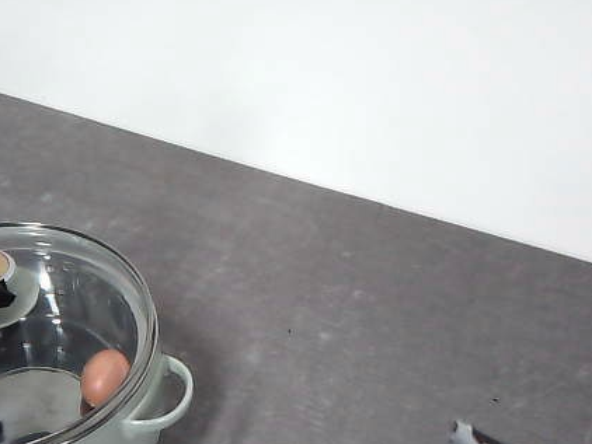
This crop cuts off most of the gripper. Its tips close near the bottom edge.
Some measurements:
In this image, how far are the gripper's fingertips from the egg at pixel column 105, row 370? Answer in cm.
42.0 centimeters
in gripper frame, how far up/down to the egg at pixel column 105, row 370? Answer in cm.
16.6 centimeters down
